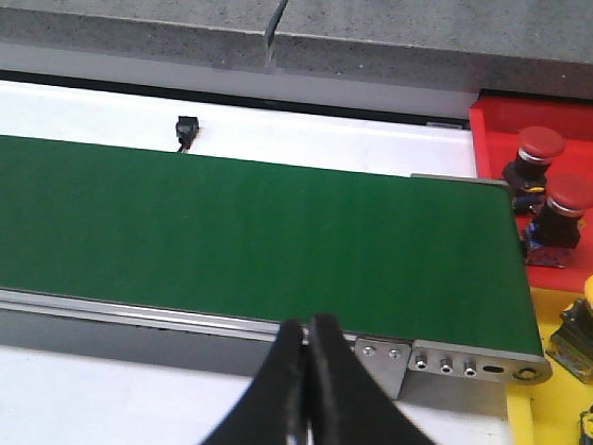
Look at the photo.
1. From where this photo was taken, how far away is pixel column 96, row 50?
57.4 centimetres.
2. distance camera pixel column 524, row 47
50.6 centimetres.
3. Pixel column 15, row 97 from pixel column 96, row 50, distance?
11.8 centimetres.
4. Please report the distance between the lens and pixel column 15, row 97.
60.7 centimetres.
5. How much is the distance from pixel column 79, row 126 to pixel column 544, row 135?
46.1 centimetres.
